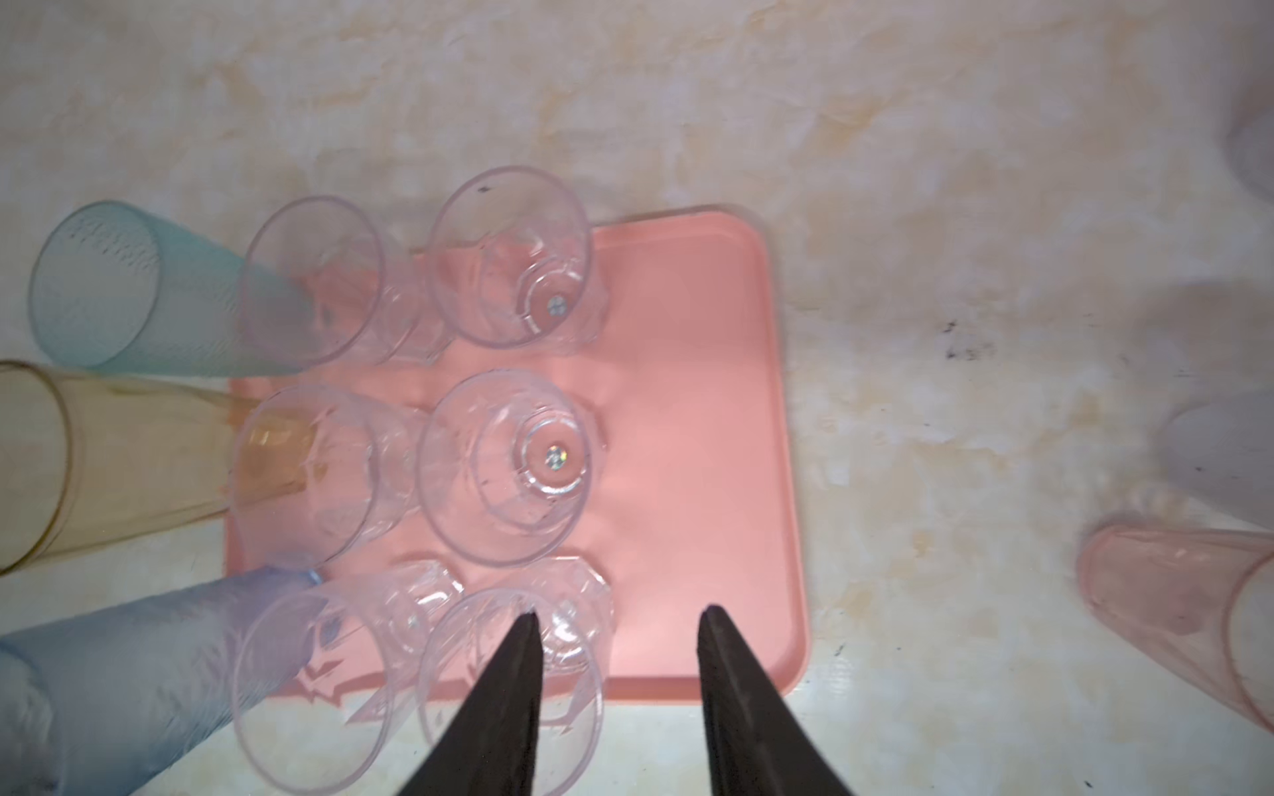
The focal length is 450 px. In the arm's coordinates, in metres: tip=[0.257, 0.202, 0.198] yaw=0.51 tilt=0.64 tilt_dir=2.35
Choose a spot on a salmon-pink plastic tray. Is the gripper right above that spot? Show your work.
Salmon-pink plastic tray: at (687, 534)
Going straight down, the gripper lands at: (672, 510)
Gap right in the picture ~ 0.009 m
Gap up in the picture ~ -0.013 m
Picture right, in the arm's axes = (cos(yaw), sin(yaw)) = (cos(0.51), sin(0.51)) = (0.873, 0.488)
Picture up, in the arm's axes = (-sin(yaw), cos(yaw)) = (-0.488, 0.873)
Move = gap right * picture right + gap up * picture up = 0.009 * (0.873, 0.488) + (-0.013) * (-0.488, 0.873) = (0.014, -0.007) m
Target = tip + move = (0.257, 0.202) + (0.014, -0.007) = (0.271, 0.195) m
Length of the move = sqrt(0.014**2 + (-0.007)**2) = 0.016 m
Lined up (within 0.02 m)? 0.016 < 0.02, so yes
